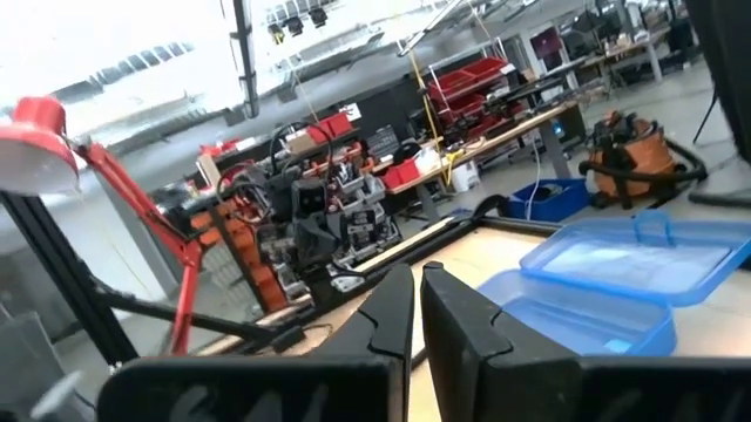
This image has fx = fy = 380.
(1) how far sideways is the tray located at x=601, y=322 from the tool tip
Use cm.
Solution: That's 22.2 centimetres to the right.
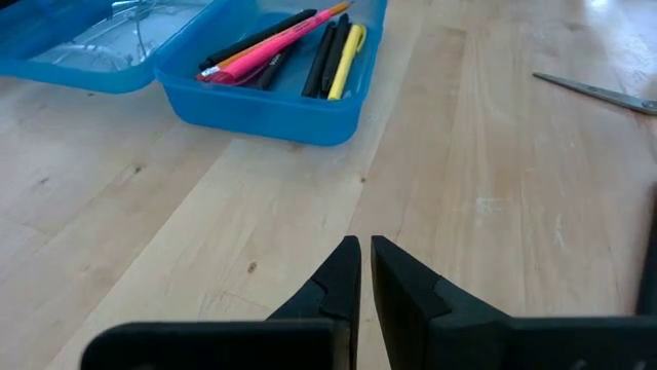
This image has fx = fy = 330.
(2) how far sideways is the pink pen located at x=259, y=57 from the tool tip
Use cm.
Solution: That's 6.6 centimetres to the left.
